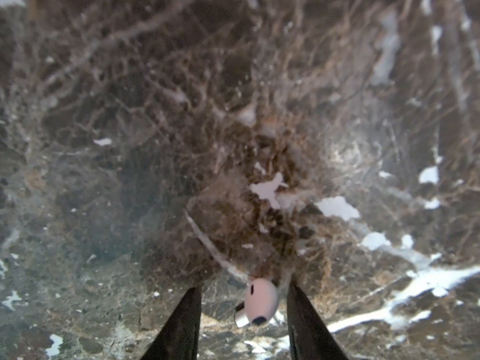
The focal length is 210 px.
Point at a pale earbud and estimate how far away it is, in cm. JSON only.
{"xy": [256, 310], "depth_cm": 8.1}
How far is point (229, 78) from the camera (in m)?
0.060
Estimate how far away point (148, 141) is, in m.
0.071
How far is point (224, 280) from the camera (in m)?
0.097
